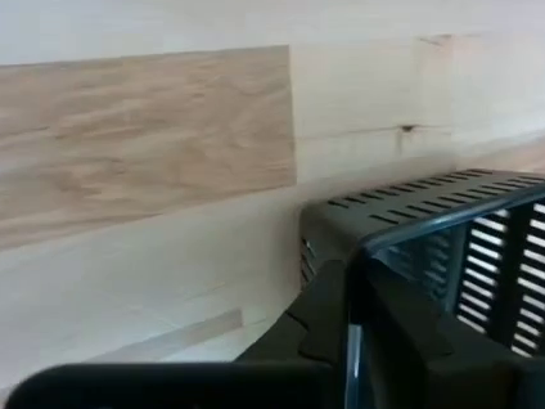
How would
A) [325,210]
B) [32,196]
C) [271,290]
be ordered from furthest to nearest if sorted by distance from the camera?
[271,290] → [325,210] → [32,196]

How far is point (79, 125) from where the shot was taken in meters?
0.116

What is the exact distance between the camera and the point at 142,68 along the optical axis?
0.117 meters

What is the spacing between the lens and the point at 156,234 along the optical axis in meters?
0.135

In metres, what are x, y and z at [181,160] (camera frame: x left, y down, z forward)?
(0.027, -0.013, 0.130)

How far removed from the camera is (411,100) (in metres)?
0.156

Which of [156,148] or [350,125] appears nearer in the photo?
[156,148]

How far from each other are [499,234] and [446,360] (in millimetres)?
137

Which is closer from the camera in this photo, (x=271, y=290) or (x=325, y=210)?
(x=325, y=210)

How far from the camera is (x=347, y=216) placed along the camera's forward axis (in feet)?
0.421

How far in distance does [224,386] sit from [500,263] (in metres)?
0.172

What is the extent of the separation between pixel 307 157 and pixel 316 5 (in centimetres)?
4.9

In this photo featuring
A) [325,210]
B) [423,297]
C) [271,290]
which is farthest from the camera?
[271,290]

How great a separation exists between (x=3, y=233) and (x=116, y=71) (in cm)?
5.3

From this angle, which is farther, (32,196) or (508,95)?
(508,95)

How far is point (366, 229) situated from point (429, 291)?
0.093 metres

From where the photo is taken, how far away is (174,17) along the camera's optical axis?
0.115 metres

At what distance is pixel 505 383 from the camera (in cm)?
3.6

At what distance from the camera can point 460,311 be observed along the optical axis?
0.629 ft

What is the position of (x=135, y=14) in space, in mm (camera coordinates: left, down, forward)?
(35, -49, 112)

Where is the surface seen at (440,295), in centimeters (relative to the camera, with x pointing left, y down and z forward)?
(-7.9, 4.3, 18.8)

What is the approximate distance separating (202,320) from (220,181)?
52mm

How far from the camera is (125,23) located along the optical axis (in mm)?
111
